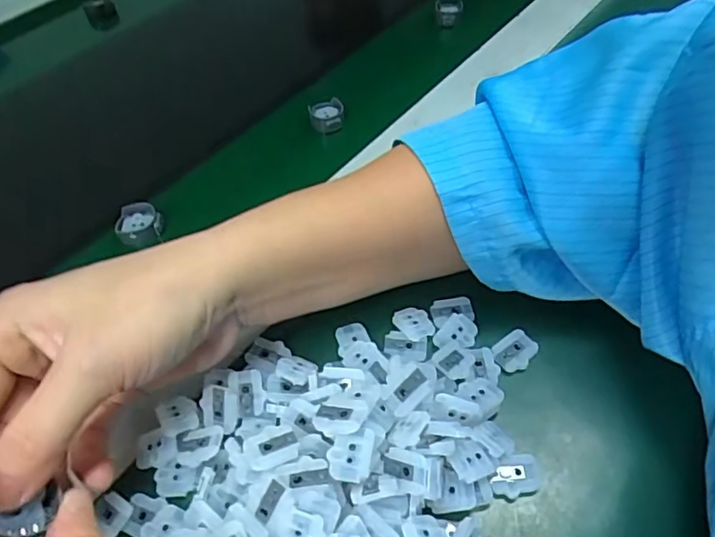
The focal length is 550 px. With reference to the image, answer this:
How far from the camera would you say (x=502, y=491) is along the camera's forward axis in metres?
0.237

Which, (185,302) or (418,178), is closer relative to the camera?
(185,302)

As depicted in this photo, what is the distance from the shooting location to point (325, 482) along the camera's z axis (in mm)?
212

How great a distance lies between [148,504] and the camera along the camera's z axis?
24.0cm

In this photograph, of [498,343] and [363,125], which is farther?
[363,125]

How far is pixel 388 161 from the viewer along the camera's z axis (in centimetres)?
27.1

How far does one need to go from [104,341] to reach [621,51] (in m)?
0.238

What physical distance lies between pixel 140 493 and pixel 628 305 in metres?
0.240

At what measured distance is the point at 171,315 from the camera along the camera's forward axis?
0.198 m

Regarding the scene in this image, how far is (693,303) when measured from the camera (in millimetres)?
214

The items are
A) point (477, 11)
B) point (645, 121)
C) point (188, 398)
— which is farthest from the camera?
point (477, 11)

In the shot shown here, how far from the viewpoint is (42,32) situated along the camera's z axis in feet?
2.011

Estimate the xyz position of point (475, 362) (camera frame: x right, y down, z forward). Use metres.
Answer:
(0.058, 0.046, 0.271)

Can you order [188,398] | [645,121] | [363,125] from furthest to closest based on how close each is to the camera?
[363,125] → [188,398] → [645,121]

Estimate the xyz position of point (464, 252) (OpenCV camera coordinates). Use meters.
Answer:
(0.052, -0.008, 0.265)

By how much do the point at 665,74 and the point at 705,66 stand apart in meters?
0.027

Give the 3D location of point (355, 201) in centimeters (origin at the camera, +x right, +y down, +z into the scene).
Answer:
(-0.1, -3.0, 25.2)

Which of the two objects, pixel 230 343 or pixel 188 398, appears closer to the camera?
pixel 230 343

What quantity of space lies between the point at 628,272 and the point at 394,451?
0.136m

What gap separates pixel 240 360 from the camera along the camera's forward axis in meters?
0.284

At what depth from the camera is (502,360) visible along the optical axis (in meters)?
0.275

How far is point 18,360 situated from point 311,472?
117 mm

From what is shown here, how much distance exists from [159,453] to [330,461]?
0.282 ft
